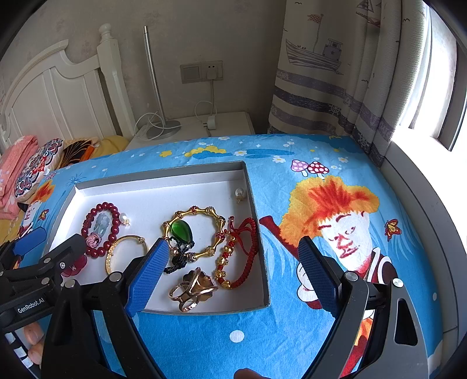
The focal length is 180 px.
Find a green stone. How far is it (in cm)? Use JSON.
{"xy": [180, 231], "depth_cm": 18.5}
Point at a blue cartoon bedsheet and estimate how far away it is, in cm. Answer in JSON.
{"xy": [317, 187], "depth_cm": 23.3}
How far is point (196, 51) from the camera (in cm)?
54.8
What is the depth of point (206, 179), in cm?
23.8
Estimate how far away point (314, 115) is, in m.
0.438
